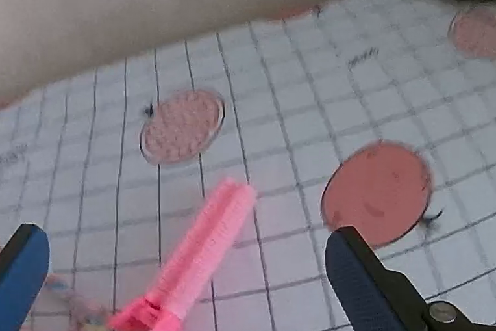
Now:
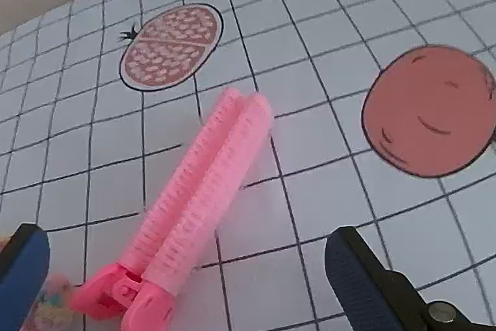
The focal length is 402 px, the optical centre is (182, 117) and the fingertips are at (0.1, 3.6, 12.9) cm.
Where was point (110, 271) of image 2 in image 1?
[138, 303]
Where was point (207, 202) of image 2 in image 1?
[206, 259]
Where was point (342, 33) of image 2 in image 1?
[316, 127]
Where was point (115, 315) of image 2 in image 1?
out of view
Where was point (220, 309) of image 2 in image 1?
out of view
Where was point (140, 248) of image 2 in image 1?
[159, 287]
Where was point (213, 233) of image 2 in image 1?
[210, 278]
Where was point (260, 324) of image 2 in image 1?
out of view
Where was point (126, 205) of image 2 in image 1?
[147, 254]
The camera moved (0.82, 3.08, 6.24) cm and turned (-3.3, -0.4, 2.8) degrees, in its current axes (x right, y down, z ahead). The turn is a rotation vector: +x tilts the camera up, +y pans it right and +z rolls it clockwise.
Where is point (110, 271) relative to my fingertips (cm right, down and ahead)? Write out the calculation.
Match in image 1: (138, 303)
Lens distortion: noticeable, but triangulation still works here
With the camera's turn undone = (138, 303) rotated by (3.3, 0.4, -2.8) degrees = (150, 277)
Shift in x = 150 - 110 = 40 px
Pixels from centre = 150 - 182 = -32 px
Depth = (focal length * move right - pixels from centre * move ahead) / shift = (402 * 0.82 - (-32) * 6.24) / 40 = (329.64 - (-199.68)) / 40 = 529.32 / 40 = 13.2 cm
Right of the camera ≈ -2.5 cm
Down from the camera ≈ 5.4 cm
From the fingertips = (right, down, depth) - fingertips = (-2.5, 5.4, 13.2) - (0.1, 3.6, 12.9) = (-2.6, 1.8, 0.3) cm
If I closed now, would that point be between the fingertips? maybe
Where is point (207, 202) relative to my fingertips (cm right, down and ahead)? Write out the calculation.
Match in image 1: (206, 259)
Lens distortion: too large to triangulate
Depth by eye ≈ 13.7 cm
Right of the camera = (x - centre x) * depth / focal length = (207 - 182) * 13.7 / 402 = 0.9 cm
Down from the camera = (y - centre y) * depth / focal length = (202 - 117) * 13.7 / 402 = 2.9 cm
From the fingertips = (right, down, depth) - fingertips = (0.9, 2.9, 13.7) - (0.1, 3.6, 12.9) = (0.8, -0.7, 0.8) cm
If I closed now, would that point be between the fingertips? maybe
